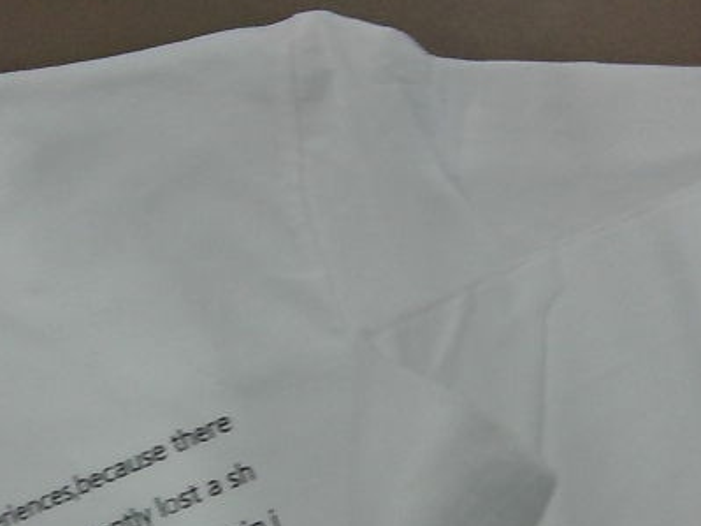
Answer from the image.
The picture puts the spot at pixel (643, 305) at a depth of 30.3 cm.
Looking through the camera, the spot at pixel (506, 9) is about 32.5 cm away.
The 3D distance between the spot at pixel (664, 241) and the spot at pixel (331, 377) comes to 13.3 cm.
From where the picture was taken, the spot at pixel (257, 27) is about 34.3 cm away.
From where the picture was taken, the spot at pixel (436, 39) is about 32.9 cm away.
